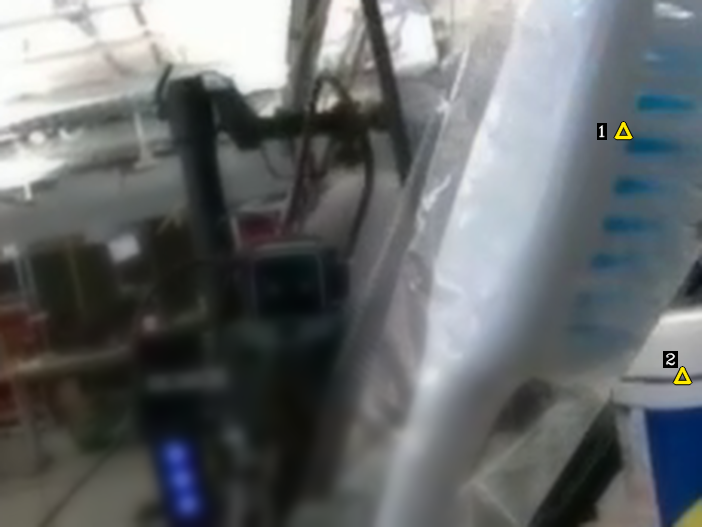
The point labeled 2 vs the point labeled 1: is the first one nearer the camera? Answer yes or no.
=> no
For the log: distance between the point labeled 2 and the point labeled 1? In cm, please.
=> 64.0 centimeters
